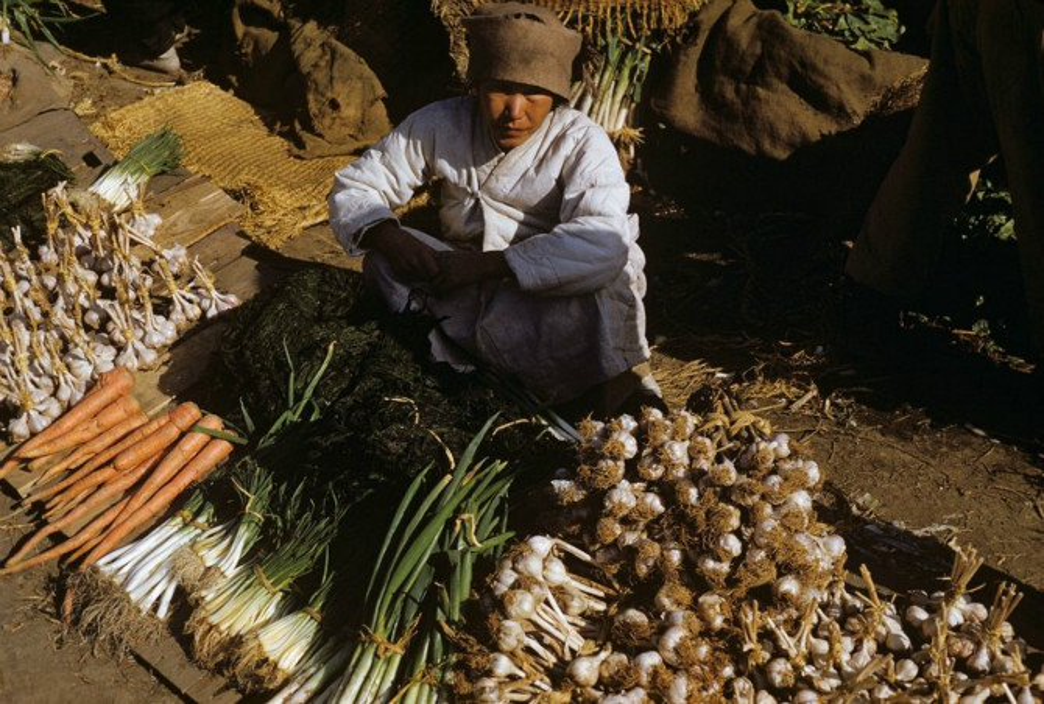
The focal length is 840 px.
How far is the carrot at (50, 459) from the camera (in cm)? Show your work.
Edges: (24, 466), (70, 452)
True span: about 20.3 cm
Span in the image = sqrt((70 - 24)^2 + (466 - 452)^2) = 48 px
Depth = focal length * true span / span in the image = 840 * 20.3 / 48 = 355.2 cm
